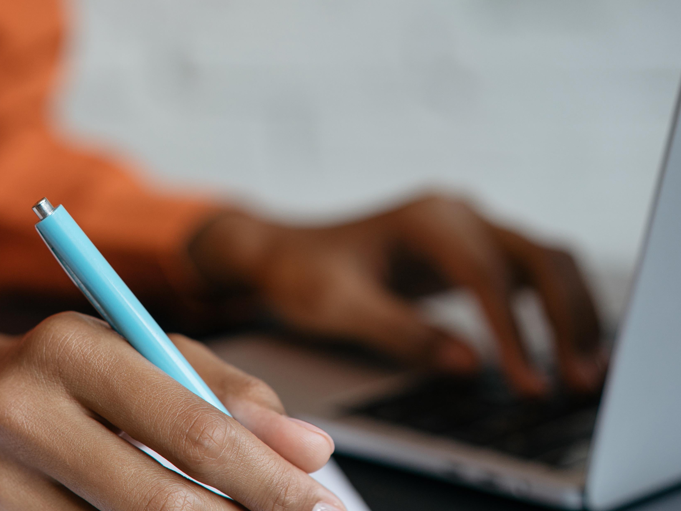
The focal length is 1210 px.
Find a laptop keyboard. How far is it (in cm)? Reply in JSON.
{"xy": [496, 417], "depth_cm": 46.7}
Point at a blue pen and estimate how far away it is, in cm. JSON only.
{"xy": [132, 319], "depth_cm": 33.3}
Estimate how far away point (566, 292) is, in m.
0.532
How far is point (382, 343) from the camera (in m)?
0.560
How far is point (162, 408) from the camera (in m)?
0.326
